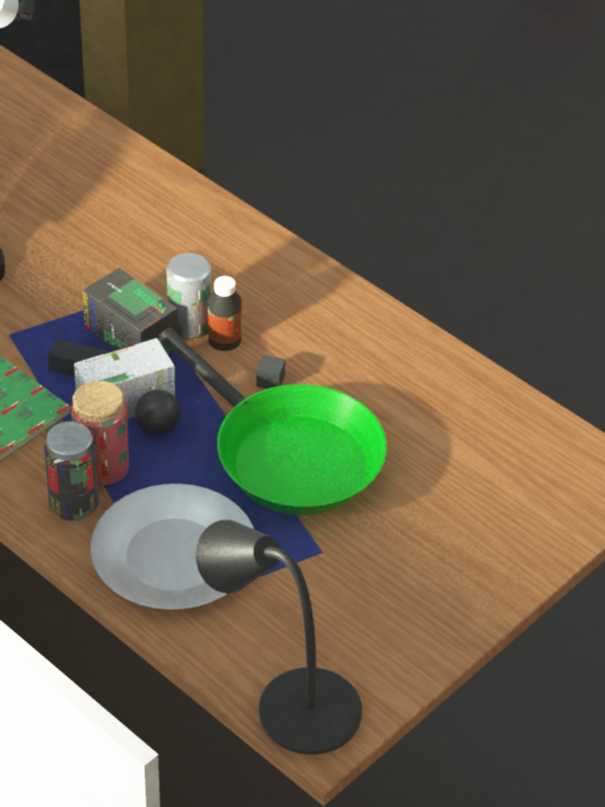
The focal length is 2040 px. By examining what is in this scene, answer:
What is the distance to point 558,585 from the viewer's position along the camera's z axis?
277.0 centimetres

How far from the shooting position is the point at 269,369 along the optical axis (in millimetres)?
3004

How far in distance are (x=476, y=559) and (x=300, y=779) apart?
43.3 centimetres

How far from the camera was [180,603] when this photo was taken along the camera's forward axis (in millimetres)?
2704

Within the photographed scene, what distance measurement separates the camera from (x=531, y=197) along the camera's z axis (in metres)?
4.48

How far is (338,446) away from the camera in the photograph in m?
2.94

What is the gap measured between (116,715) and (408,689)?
956mm

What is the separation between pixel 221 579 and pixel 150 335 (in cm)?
61.3

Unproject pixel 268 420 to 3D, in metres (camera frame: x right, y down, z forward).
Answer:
(-0.050, 0.025, 2.964)

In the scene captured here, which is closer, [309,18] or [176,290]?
[176,290]

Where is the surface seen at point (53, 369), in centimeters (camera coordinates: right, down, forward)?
(-37.1, -5.1, 303.0)

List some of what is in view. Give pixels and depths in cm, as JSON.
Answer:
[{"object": "plate", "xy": [159, 544], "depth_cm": 279.5}, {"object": "pan", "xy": [293, 441], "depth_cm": 294.0}]

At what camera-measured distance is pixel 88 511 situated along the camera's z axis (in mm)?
2820

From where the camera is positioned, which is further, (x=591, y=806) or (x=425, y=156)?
(x=425, y=156)

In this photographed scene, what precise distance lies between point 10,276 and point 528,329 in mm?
1356

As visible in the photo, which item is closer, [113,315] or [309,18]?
[113,315]

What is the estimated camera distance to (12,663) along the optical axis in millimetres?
2204

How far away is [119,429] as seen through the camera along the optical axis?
280.6 cm
